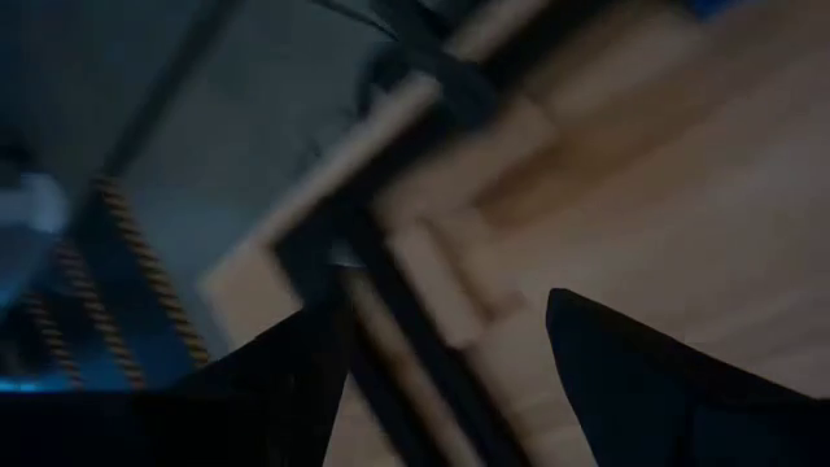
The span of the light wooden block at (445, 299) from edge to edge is 2.5 centimeters.
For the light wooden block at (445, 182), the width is 3.3 centimeters.
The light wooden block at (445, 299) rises 1.6 centimeters from the table.
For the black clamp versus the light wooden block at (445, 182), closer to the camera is the black clamp.
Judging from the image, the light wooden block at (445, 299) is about 7.9 centimeters long.
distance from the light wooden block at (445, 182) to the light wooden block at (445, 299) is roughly 6.9 centimeters
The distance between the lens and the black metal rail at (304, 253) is 27.9 centimeters.
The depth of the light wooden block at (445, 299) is 25.0 centimeters.
